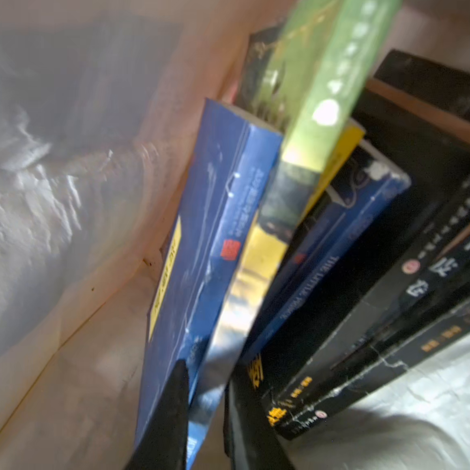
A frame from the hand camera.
Determine how far the end effector tips are from the blue cover at x=238, y=144. Measure in centimeters. 7.4cm.
Figure out the distance from the fingertips to the dark blue book at x=370, y=180. Measure in centimeters. 10.2cm.
